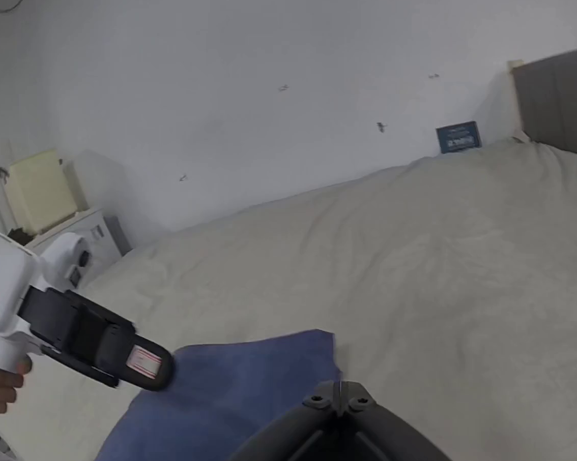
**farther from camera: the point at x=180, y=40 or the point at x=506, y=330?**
point at x=180, y=40

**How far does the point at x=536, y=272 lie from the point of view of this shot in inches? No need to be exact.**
10

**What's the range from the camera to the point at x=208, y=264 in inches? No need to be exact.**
28

